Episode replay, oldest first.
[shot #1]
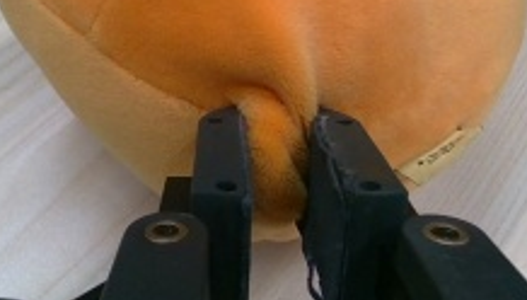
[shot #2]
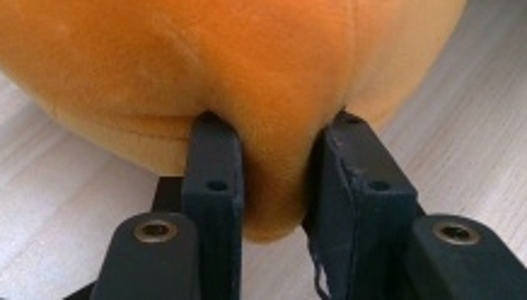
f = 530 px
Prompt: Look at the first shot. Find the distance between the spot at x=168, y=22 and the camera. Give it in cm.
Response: 9.1

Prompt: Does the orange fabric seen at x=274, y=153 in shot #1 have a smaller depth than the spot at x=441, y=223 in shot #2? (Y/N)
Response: N

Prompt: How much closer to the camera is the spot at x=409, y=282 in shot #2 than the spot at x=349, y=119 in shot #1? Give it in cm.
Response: 2.1

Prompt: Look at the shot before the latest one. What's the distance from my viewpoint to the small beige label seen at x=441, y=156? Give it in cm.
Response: 11.4

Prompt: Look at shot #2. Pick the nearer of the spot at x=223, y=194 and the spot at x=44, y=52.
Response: spot at x=223, y=194

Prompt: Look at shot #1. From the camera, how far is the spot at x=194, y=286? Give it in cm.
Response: 6.0

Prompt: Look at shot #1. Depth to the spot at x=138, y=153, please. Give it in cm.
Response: 11.6

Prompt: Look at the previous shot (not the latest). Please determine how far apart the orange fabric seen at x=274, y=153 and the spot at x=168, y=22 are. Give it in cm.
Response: 3.0

